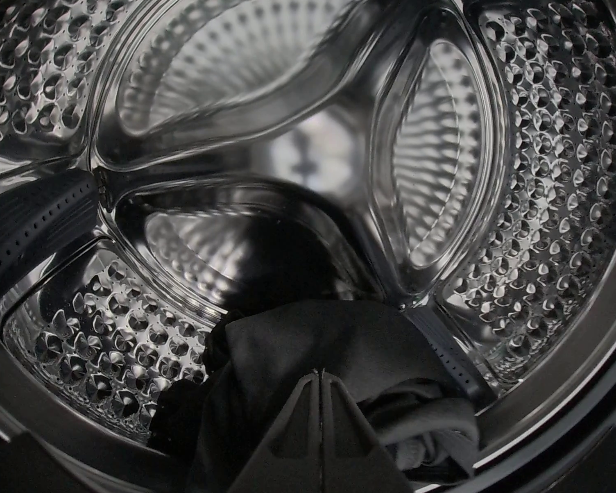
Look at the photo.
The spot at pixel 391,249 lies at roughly 235 mm from the camera.
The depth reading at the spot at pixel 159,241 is 223 mm.
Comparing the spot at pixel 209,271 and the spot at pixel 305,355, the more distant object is the spot at pixel 209,271.
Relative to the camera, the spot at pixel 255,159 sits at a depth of 181 mm.
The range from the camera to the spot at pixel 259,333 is 98 mm.
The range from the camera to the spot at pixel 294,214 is 208 mm.
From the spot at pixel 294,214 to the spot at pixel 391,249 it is 118 mm.
